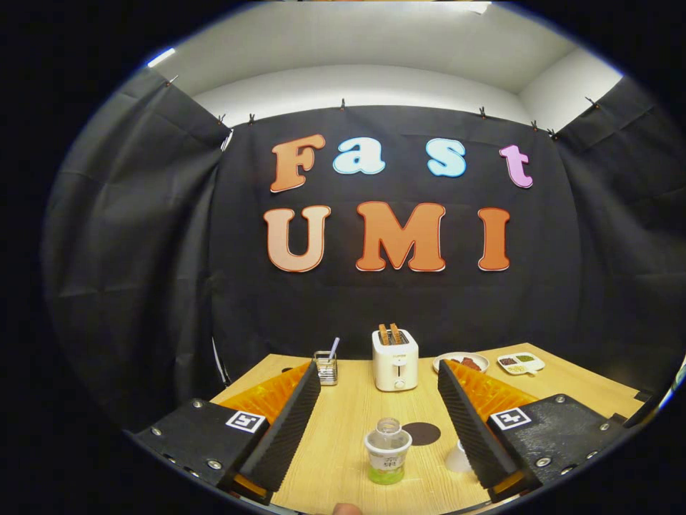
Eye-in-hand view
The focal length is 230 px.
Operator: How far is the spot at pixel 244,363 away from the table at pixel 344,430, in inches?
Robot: 26.0 inches
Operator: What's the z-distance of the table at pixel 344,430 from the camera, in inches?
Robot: 14.4 inches
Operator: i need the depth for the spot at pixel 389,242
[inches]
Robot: 33.5 inches
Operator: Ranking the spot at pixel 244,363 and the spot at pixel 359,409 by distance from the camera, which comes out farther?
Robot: the spot at pixel 244,363
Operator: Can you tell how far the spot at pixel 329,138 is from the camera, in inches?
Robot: 37.3 inches
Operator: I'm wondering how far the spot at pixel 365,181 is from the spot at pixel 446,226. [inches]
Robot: 15.1 inches
